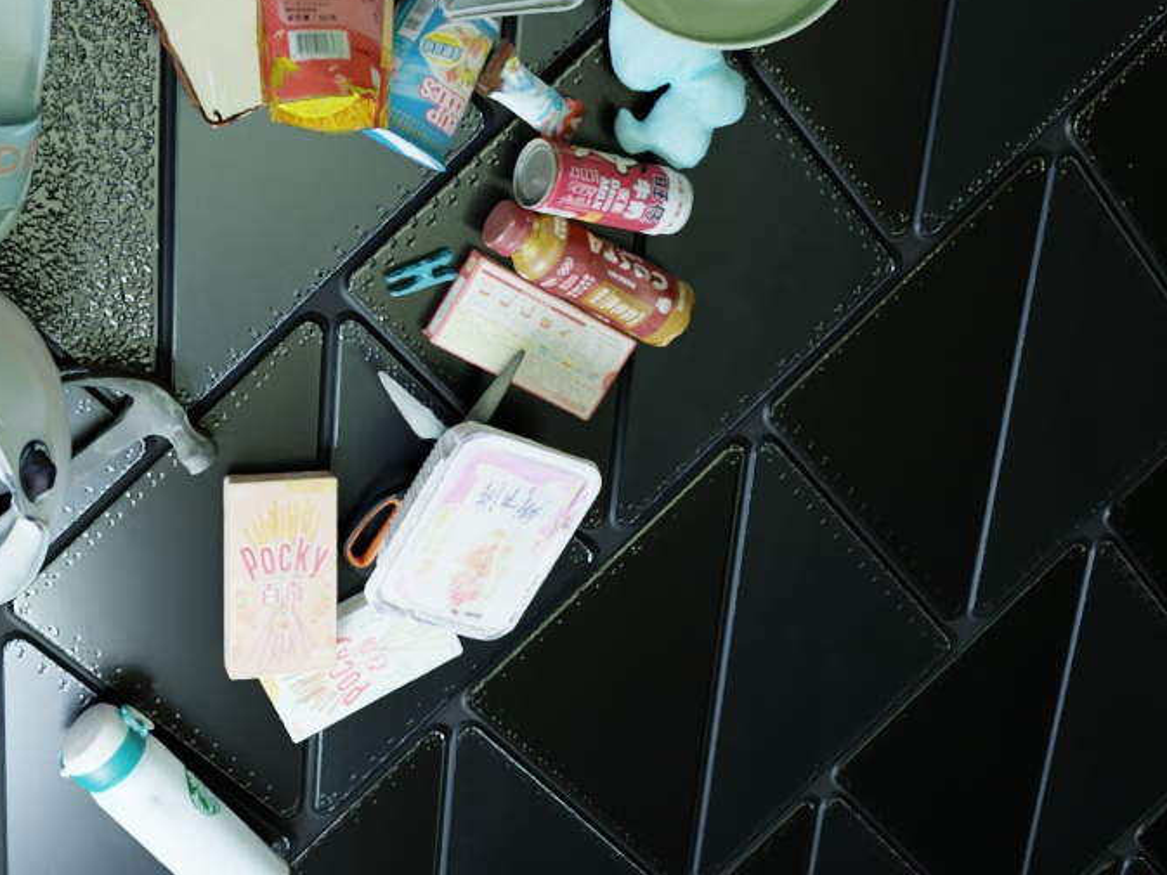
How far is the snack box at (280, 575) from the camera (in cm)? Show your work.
Endpoints: (280, 474), (281, 675)
Actual size ≈ 15.6 cm
Apparent size = √((281 − 280)² + (675 − 474)²) = 201 px
Focal length ≈ 1590 px
Depth = focal length × actual size / apparent size = 1590 × 15.6 / 201 = 123.4 cm
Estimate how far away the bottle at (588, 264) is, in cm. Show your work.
Endpoints: (487, 216), (688, 325)
Actual size ≈ 17.6 cm
Apparent size = √((688 − 487)² + (325 − 216)²) = 229 px
Depth = focal length × actual size / apparent size = 1590 × 17.6 / 229 = 122.2 cm
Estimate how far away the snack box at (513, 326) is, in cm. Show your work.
Endpoints: (446, 292), (610, 387)
Actual size ≈ 14.8 cm
Apparent size = √((610 − 446)² + (387 − 292)²) = 190 px
Depth = focal length × actual size / apparent size = 1590 × 14.8 / 190 = 123.9 cm
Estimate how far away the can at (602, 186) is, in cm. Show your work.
Endpoints: (513, 169), (692, 207)
Actual size ≈ 13.9 cm
Apparent size = √((692 − 513)² + (207 − 169)²) = 183 px
Depth = focal length × actual size / apparent size = 1590 × 13.9 / 183 = 120.8 cm
